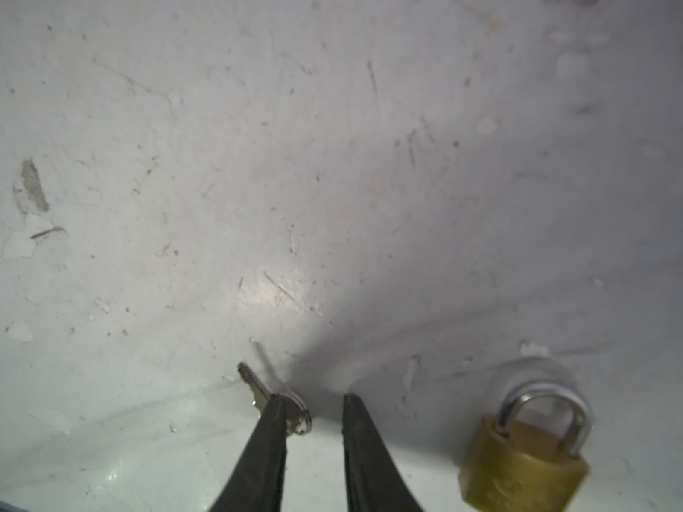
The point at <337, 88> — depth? 7 cm.
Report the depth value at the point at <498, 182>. 7 cm.
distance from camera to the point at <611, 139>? 7 cm.
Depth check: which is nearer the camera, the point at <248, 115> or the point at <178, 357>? The point at <248, 115>.
